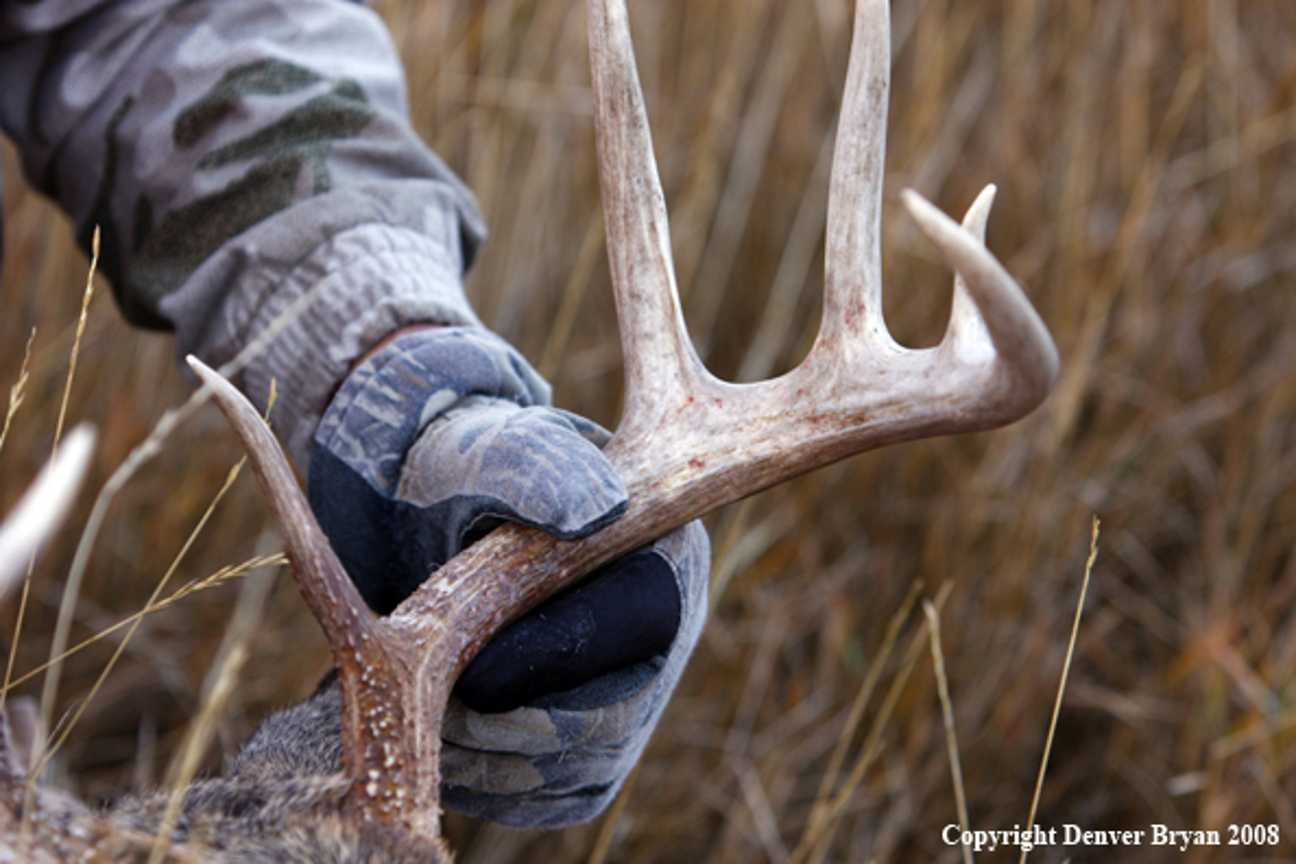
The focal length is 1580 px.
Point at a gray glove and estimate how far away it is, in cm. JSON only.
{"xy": [454, 489], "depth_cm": 43.8}
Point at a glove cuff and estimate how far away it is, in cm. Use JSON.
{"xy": [420, 396], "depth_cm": 46.2}
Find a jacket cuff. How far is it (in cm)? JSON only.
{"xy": [321, 297], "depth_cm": 48.8}
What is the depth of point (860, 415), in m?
0.427
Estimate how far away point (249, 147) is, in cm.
51.4
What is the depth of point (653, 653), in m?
0.433
